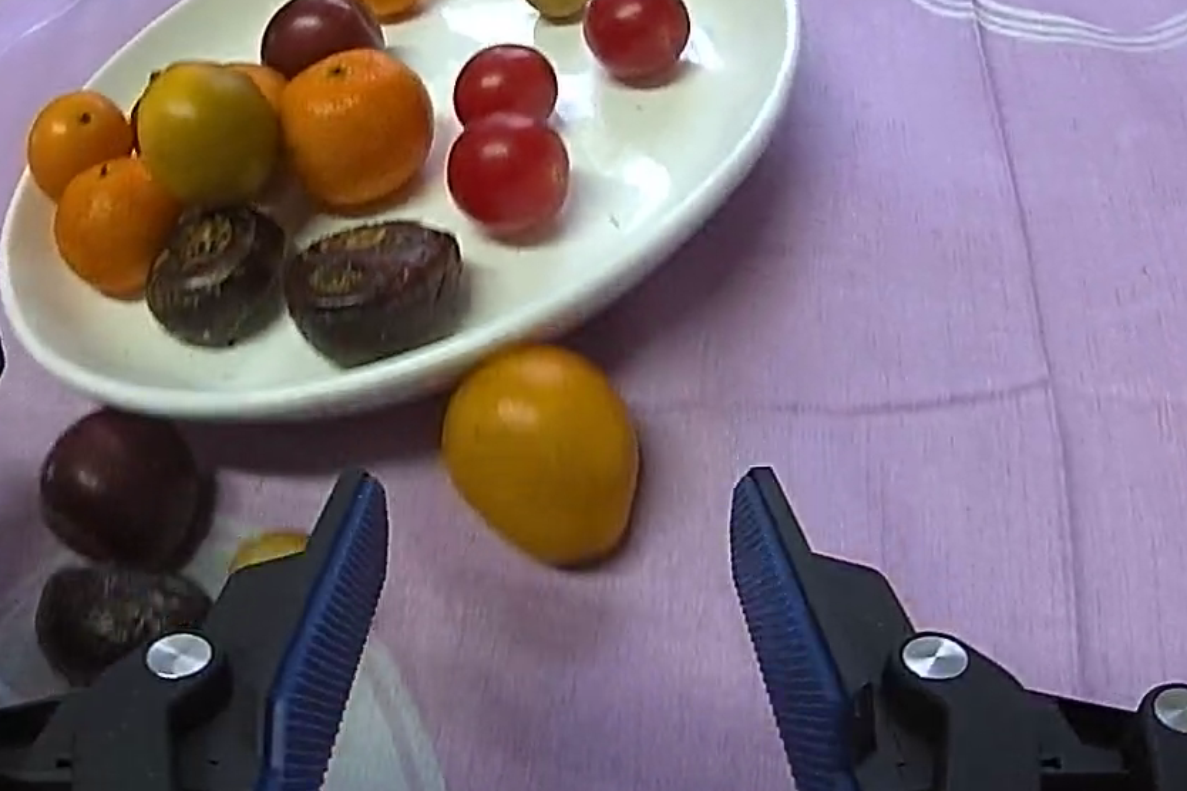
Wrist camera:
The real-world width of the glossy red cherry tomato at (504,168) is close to 0.030 m.
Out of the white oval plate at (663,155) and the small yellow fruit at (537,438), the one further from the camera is the white oval plate.
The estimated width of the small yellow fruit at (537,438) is 0.042 m.
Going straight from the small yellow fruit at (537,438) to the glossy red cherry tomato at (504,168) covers 0.079 m.
